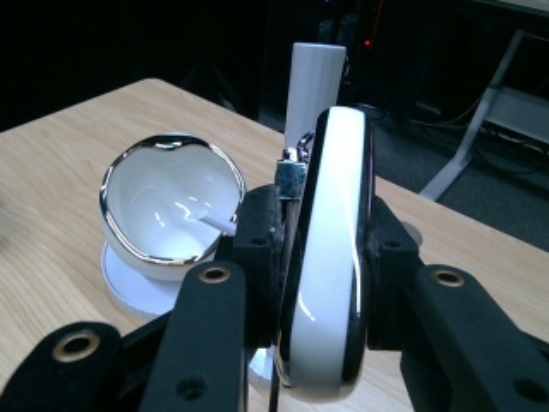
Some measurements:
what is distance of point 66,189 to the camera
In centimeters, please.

47.0 cm.

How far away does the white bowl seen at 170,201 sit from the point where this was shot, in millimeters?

383 mm.

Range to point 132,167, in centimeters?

34.1 cm.

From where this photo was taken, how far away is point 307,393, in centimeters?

7.4 cm.

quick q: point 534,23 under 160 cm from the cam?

Yes.

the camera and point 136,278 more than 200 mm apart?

Yes.

